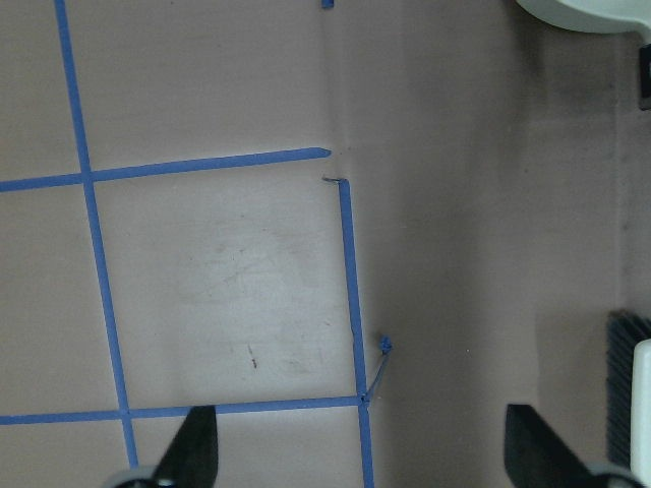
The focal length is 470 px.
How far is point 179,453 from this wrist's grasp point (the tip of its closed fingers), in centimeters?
6.6

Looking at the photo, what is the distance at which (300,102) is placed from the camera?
42.3 centimetres

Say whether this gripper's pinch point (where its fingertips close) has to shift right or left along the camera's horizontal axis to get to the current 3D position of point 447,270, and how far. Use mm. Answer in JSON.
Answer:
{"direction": "right", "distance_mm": 97}

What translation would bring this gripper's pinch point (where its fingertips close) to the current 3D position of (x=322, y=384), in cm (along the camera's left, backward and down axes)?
(1.7, -29.7, 7.7)

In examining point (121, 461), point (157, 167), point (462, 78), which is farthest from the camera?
point (121, 461)

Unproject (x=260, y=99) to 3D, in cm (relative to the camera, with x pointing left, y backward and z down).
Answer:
(6.1, -42.5, -13.2)

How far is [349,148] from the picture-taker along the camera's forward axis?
425 millimetres

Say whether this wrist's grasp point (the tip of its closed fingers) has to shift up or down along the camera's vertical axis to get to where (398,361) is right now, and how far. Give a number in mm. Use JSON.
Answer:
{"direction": "down", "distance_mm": 52}

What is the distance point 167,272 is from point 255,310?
9.2 cm

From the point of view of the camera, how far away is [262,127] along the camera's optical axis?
42.8 cm

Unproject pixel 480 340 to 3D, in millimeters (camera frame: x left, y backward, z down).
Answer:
(-142, -440, 88)

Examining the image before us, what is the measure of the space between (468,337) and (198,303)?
0.258 meters

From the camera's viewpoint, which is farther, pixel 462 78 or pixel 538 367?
pixel 538 367

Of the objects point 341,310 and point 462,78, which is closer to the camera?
point 462,78

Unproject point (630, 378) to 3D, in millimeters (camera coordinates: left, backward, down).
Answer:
(-276, -429, 121)

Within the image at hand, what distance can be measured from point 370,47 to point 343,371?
0.980 feet

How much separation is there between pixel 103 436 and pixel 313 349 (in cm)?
23.8

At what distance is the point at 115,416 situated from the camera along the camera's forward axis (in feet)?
1.567

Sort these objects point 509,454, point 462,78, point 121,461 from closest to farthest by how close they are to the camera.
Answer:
point 509,454 → point 462,78 → point 121,461

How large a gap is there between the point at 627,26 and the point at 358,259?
284 mm

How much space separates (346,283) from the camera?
0.442 meters

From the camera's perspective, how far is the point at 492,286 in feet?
1.420

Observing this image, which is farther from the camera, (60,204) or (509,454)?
(60,204)

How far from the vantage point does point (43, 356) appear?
475 mm

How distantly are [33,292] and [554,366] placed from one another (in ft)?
1.667

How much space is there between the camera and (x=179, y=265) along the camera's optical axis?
452mm

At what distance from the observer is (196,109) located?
16.93 inches
